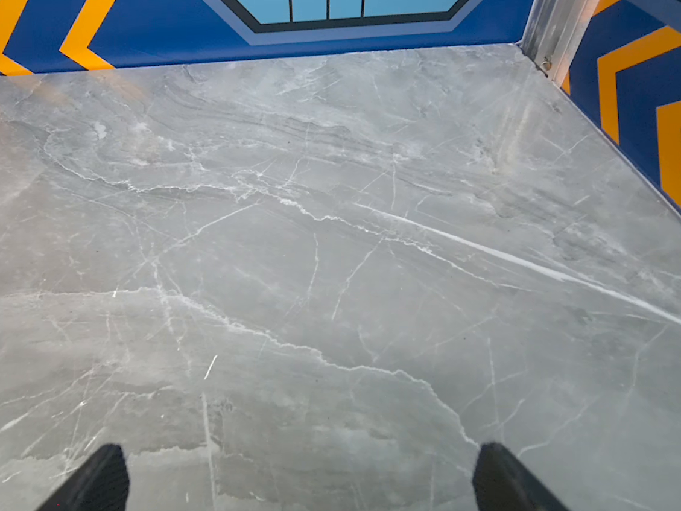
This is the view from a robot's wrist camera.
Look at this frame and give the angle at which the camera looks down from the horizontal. ~50°
